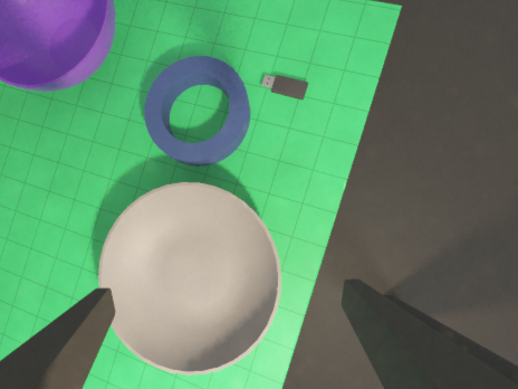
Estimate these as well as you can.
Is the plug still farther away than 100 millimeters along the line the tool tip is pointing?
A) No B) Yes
B)
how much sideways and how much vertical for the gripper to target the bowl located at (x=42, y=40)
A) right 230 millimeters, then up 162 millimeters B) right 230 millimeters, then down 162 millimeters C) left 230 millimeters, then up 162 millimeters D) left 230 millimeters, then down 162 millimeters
C)
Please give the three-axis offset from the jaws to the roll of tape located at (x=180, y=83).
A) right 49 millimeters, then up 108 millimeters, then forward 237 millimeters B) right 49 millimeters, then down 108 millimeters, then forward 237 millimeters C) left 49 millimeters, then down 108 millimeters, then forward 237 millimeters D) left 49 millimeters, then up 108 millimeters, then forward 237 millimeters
D)
